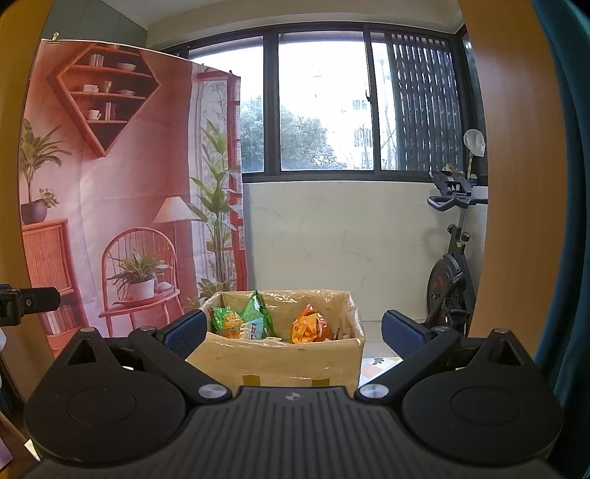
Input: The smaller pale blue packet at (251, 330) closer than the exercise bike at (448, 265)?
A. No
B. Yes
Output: B
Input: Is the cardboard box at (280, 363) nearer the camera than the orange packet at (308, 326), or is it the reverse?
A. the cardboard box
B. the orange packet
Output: A
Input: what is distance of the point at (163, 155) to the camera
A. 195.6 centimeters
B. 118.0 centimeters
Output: B
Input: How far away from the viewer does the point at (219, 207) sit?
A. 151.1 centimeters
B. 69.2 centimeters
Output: A
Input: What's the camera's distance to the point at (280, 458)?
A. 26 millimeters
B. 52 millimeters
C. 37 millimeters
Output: C
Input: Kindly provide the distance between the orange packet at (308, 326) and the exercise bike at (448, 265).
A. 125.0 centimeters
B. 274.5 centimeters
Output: A
